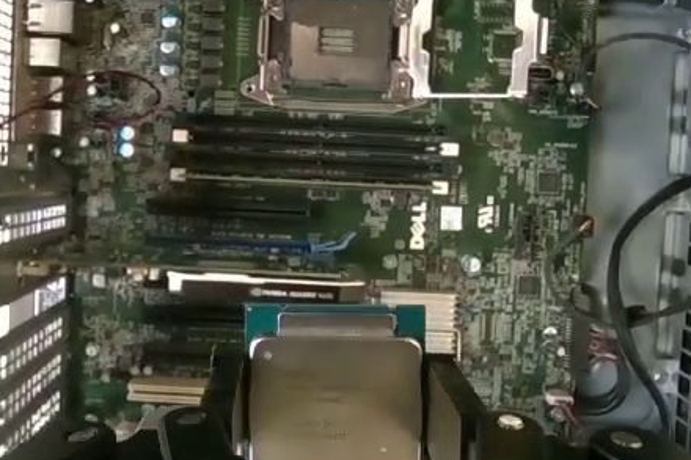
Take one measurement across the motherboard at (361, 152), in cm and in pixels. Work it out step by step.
Real size ≈ 29.0 cm
Endpoints: (66, 152), (586, 152)
Size in pixels = 586 − 66 = 520 px
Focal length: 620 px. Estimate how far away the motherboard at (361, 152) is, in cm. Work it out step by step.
Depth = focal length × real size / size in pixels = 620 × 29.0 / 520 = 34.6 cm
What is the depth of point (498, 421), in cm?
10.9
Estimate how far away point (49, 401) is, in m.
0.327
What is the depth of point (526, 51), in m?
0.311
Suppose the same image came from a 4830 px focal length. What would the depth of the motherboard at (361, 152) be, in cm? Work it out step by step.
Depth = focal length × real size / size in pixels = 4830 × 29.0 / 520 = 269.4 cm
